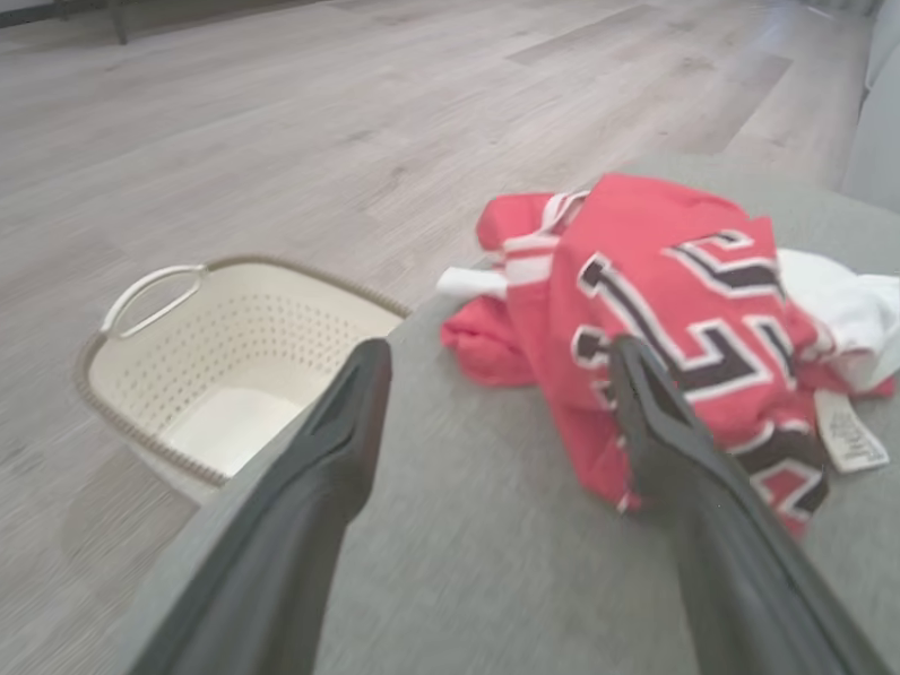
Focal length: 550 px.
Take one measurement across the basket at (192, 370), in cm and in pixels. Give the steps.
Actual span ≈ 24.2 cm
Edge pixels: (122, 436), (304, 268)
Span in pixels = √((304 - 122)² + (436 - 268)²) = 248 px
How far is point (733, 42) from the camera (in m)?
2.145
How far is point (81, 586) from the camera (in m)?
0.483
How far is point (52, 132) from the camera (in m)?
1.084
